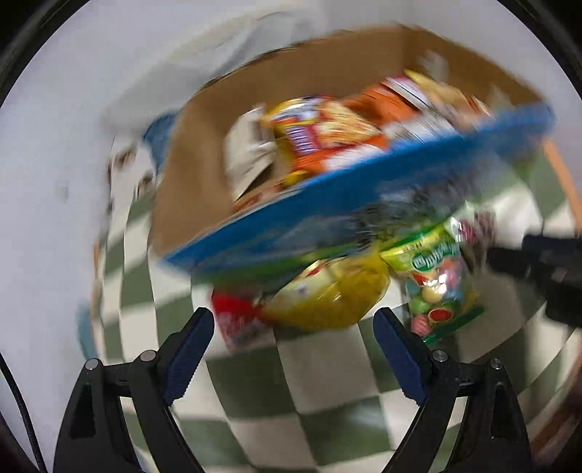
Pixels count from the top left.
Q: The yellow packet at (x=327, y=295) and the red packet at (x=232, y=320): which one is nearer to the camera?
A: The yellow packet.
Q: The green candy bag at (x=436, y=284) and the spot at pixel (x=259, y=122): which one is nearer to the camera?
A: The green candy bag at (x=436, y=284).
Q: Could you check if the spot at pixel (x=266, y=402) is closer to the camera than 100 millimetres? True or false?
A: False.
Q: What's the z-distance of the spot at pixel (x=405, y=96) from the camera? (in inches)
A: 8.8 inches.
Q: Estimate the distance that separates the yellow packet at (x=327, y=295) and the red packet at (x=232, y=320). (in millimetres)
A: 90 millimetres.
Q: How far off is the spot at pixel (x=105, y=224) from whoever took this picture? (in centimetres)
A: 82.2 centimetres.
